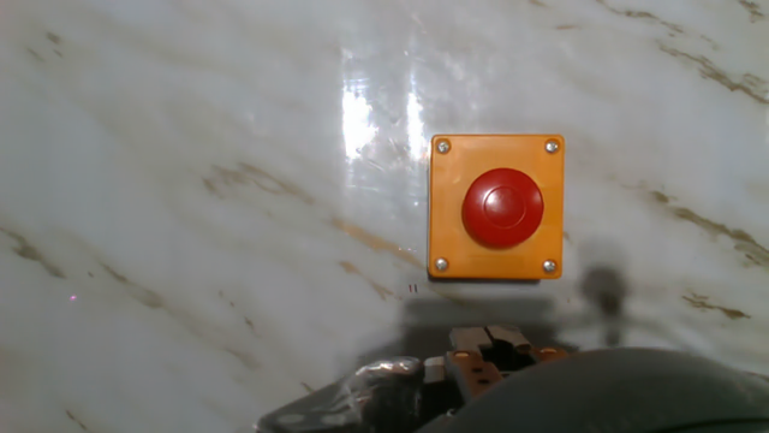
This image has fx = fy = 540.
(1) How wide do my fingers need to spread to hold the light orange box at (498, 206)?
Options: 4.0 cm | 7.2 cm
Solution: 7.2 cm
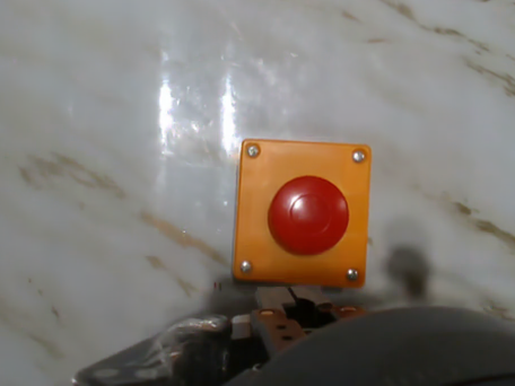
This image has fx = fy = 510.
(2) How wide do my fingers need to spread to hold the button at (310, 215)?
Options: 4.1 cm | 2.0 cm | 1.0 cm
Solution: 4.1 cm
